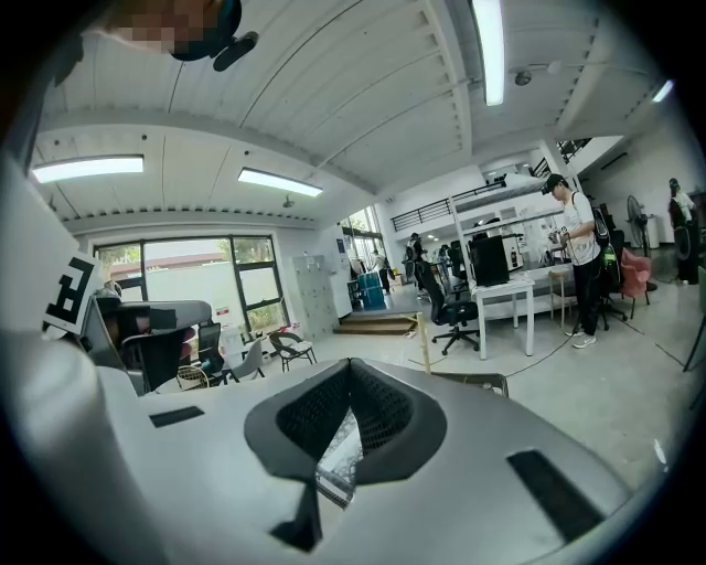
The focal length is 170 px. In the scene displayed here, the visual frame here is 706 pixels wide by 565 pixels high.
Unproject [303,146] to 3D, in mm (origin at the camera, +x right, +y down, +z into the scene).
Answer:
(-617, -1629, 1669)

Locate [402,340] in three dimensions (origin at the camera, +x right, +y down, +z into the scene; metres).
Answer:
(0.748, 0.961, 2.469)

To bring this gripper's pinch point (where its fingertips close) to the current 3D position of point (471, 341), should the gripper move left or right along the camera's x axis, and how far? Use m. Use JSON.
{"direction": "right", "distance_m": 1.395}

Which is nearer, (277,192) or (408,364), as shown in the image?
(408,364)

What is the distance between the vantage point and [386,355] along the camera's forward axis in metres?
2.143

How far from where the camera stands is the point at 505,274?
1308 millimetres

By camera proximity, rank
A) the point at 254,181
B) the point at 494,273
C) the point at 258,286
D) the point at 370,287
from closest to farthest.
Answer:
the point at 494,273, the point at 254,181, the point at 258,286, the point at 370,287

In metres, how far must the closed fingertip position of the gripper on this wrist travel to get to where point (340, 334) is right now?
3.441

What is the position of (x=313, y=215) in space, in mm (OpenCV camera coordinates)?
(-997, -1564, 3881)

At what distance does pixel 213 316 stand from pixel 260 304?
116.2cm

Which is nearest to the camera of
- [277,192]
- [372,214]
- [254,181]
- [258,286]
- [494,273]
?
[494,273]

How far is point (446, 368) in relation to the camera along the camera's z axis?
1.526 m

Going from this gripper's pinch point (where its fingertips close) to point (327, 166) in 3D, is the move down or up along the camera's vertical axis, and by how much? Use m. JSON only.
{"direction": "up", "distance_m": 1.665}

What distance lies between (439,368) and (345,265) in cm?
394.8

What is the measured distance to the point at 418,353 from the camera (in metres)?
1.982

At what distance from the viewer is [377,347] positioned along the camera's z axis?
2466 mm

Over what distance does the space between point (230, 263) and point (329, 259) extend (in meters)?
2.493

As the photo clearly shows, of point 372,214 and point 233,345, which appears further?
point 372,214

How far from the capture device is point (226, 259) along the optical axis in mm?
2760

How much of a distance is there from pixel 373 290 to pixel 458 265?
2.130m

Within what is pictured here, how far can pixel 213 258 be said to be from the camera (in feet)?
8.442

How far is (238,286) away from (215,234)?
111.1 cm

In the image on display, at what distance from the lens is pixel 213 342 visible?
6.130 ft

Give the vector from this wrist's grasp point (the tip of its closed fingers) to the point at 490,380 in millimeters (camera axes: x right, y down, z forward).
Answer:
(545, 346, 381)

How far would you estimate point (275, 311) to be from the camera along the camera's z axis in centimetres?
339.5

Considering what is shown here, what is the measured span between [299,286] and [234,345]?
157.9 centimetres
